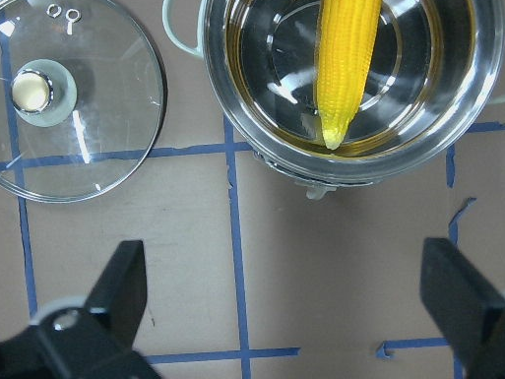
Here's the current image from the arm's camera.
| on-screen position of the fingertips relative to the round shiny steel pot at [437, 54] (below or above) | below |
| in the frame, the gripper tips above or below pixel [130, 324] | above |
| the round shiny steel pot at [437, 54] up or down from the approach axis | up |
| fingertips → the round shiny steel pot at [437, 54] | 0.33m |
